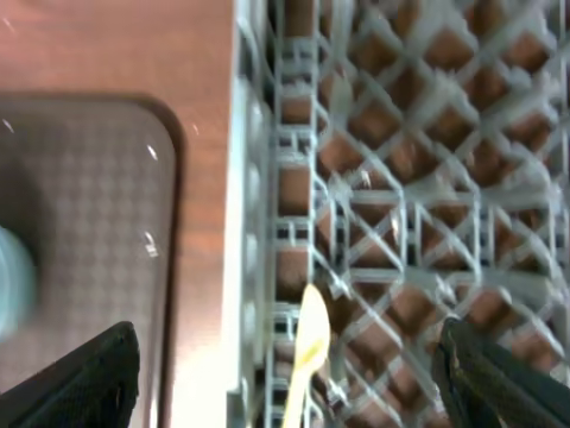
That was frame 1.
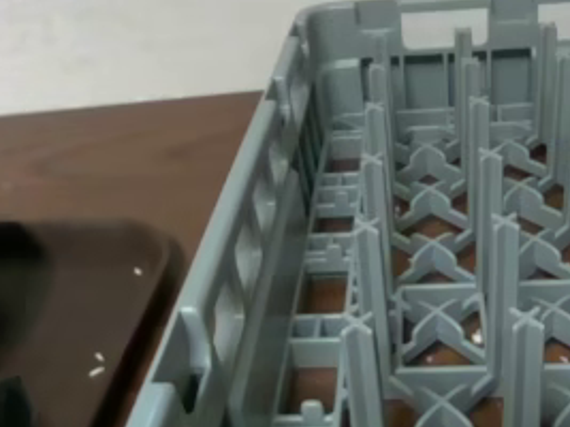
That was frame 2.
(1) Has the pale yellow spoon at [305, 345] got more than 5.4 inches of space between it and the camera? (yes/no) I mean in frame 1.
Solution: Yes.
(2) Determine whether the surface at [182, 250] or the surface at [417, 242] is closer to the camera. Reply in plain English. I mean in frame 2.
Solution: Going with the surface at [417, 242].
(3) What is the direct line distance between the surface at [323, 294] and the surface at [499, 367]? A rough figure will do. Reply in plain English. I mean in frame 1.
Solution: The distance is about 9 inches.
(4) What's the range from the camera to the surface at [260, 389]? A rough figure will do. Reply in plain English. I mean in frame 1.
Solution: Estimated at 10 inches.
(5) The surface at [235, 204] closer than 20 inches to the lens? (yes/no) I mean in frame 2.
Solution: Yes.
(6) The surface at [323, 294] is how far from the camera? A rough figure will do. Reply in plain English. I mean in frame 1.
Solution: 11 inches.
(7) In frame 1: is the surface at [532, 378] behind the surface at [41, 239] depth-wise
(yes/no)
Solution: No.
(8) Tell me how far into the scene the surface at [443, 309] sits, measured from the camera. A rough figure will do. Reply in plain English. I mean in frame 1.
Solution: It's about 11 inches away.
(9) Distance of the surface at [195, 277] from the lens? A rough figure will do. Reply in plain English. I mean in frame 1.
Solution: Estimated at 12 inches.
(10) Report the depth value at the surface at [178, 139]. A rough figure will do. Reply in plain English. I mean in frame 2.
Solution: Its depth is about 22 inches.
